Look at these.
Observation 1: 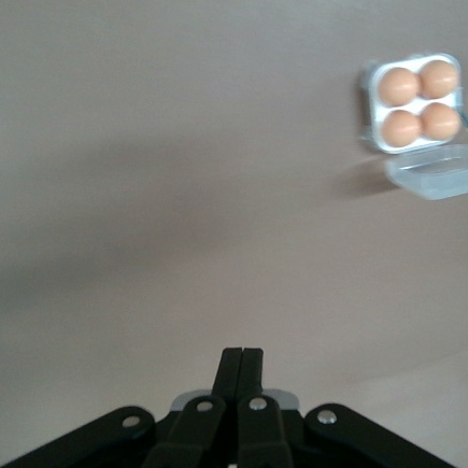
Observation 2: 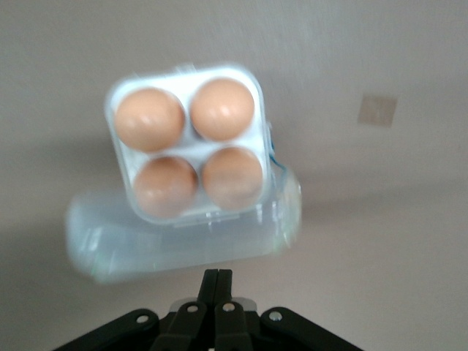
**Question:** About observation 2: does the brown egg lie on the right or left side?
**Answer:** left

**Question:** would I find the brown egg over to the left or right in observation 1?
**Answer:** right

